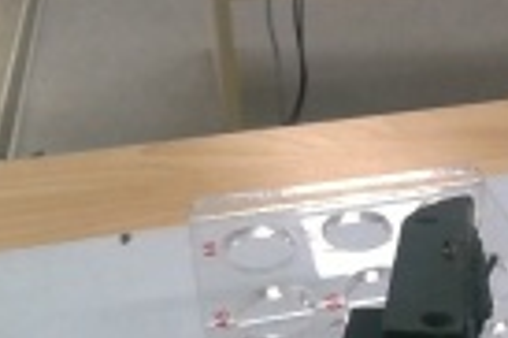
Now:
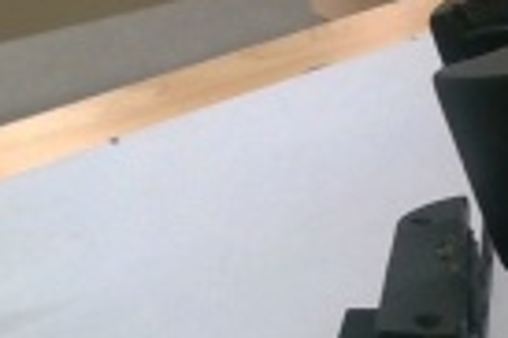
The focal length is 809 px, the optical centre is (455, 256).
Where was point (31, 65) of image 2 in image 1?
[347, 14]
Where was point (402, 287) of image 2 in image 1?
on the gripper
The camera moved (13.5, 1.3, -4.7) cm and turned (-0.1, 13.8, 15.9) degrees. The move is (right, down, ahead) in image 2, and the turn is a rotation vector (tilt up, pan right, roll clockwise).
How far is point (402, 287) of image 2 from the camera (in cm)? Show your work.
Same point in image 1: it moves with the camera, so can't triangulate
Estimated depth ≈ 8.6 cm
